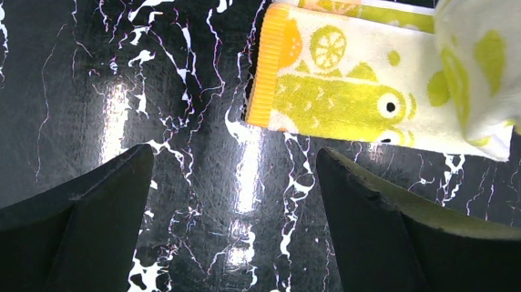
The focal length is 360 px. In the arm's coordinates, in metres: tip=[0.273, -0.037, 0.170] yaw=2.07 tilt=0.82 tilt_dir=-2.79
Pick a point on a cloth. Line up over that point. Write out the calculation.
Cloth: pixel (353, 67)
Where the gripper would land: (206, 120)
Gap right in the image ≈ 0.130 m
Gap up in the image ≈ 0.049 m
Image right, in the arm's axes = (cos(yaw), sin(yaw)) = (cos(2.07), sin(2.07)) = (-0.479, 0.878)
Image up, in the arm's axes = (-sin(yaw), cos(yaw)) = (-0.878, -0.479)
Move = gap right * image right + gap up * image up = 0.130 * (-0.479, 0.878) + 0.049 * (-0.878, -0.479) = (-0.105, 0.091) m
New position = tip + move = (0.273, -0.037) + (-0.105, 0.091) = (0.168, 0.054) m
Distance to move = sqrt((-0.105)^2 + 0.091^2) = 0.139 m
Lined up already (within 0.02 m)? 0.139 >= 0.02, so no
